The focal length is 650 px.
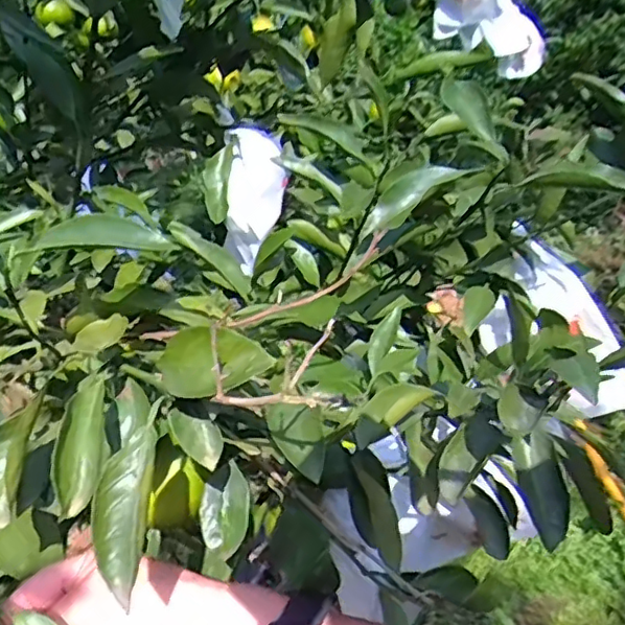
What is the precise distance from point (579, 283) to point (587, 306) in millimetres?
27

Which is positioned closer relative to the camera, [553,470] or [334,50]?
[553,470]

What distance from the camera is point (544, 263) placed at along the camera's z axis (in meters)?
0.565

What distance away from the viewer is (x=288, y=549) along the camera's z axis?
386mm

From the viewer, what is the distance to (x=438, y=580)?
1.198ft

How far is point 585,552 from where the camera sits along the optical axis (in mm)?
1105

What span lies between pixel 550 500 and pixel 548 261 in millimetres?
363

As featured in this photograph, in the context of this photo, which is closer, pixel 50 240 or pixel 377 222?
pixel 50 240

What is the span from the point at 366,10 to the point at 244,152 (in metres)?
0.171

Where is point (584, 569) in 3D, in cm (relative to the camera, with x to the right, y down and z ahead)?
(46.1, 43.5, 109.5)

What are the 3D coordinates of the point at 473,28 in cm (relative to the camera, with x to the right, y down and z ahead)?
(33.8, -59.3, 135.0)

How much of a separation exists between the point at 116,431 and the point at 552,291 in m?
0.401

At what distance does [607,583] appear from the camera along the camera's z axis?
3.527 feet

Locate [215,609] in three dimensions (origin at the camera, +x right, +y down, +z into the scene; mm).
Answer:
(-53, 163, 353)

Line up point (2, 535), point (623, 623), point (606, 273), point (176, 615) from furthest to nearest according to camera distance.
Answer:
point (606, 273)
point (623, 623)
point (2, 535)
point (176, 615)

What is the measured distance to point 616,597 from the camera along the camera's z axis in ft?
3.463

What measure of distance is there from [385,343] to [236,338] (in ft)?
0.647

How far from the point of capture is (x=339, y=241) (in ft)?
1.819

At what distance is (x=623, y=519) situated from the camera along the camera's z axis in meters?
1.149

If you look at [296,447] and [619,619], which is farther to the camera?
[619,619]

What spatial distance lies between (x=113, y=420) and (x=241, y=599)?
0.126 m

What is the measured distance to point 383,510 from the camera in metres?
0.326

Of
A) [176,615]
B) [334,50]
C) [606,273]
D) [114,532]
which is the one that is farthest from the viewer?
[606,273]
